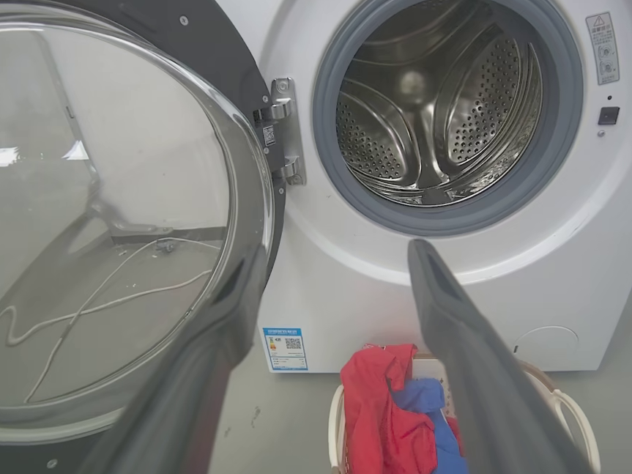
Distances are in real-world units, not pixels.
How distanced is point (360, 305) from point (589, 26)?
486mm

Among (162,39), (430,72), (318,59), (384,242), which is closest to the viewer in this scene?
(162,39)

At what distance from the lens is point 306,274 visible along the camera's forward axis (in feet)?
1.893

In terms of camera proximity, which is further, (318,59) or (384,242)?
(384,242)

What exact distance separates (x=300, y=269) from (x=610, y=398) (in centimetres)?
59.3

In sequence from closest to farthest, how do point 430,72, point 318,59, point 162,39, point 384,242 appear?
1. point 162,39
2. point 318,59
3. point 384,242
4. point 430,72

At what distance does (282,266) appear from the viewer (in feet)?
1.886

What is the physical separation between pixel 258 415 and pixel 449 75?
2.561 feet

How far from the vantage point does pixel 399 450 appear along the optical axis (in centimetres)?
47.1

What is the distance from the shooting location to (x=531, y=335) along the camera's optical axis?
1.898 feet

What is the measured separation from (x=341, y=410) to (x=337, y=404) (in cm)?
2.8

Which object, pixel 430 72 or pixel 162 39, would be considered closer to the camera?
pixel 162 39

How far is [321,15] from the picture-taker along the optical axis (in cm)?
41.5

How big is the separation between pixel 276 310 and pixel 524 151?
46.2 cm

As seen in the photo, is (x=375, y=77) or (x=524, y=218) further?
(x=375, y=77)

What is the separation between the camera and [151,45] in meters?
0.301

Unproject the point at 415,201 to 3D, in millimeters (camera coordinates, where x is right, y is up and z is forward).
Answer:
(156, 56, 550)

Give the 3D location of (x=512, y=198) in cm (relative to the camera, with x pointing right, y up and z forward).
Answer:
(27.9, 5.4, 48.3)

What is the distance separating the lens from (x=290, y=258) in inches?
22.26

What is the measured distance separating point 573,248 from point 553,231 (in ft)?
0.120

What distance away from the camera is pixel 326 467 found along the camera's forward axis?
1.854ft

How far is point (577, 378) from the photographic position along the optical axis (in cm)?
62.5

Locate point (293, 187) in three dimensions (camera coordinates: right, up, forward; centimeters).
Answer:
(-3.3, 7.2, 52.6)
